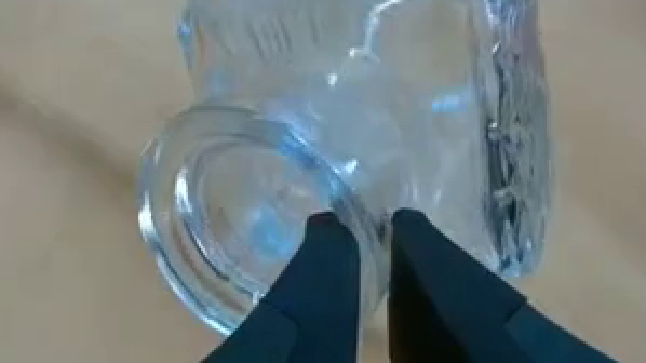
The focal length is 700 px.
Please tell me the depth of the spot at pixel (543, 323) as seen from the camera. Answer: ~72 millimetres
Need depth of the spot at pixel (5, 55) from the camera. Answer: ~226 millimetres
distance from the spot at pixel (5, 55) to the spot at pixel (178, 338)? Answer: ~131 millimetres
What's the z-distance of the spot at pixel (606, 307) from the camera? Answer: ~327 millimetres
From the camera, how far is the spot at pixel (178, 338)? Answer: ~289 millimetres
